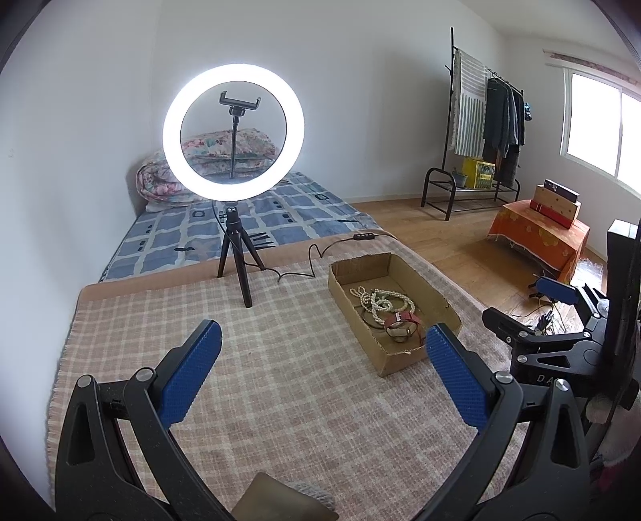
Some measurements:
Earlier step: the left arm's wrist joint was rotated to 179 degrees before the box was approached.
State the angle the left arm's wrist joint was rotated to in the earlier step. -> It was rotated to 179 degrees.
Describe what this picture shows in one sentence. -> Black grippers with blue pads reach over a checked cloth holding an open cardboard box with a coiled rope, with a lit ring light, a bed and a clothes rack behind.
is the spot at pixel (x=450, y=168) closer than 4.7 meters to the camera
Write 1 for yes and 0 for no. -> 1
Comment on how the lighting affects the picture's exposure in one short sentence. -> The room is brightly lit, with the window and the glowing ring blown out to white.
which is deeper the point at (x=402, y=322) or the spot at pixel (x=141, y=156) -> The spot at pixel (x=141, y=156).
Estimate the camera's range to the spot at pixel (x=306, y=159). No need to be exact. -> 1.7 meters.
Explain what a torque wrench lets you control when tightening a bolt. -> It lets you control how much turning force is applied to the bolt.
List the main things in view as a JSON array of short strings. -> ["ring light on a tripod", "bed with blue patterned sheet", "folded floral bedding", "open cardboard box", "coiled rope", "clothes rack", "hanging clothes", "small table with orange cloth", "boxes on the table", "window", "black grippers with blue pads"]
